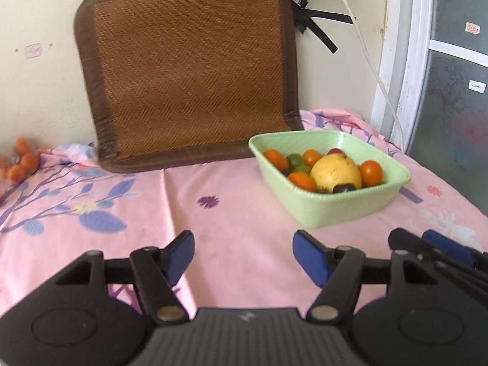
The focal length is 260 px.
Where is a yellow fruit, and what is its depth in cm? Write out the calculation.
Position in the image: (332, 170)
Opposite edges: (310, 175), (359, 169)
Apparent span = √((359 - 310)² + (175 - 169)²) = 49 px
Physical span ≈ 5.7 cm
Depth = focal length · physical span / apparent span = 260 · 5.7 / 49 = 30.2 cm
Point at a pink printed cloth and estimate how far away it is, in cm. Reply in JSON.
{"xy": [73, 208], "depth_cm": 27.6}
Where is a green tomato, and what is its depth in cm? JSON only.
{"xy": [294, 159], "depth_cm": 36.1}
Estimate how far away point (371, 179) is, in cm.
28.7
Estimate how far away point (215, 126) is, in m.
0.47
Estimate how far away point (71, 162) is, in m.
0.40
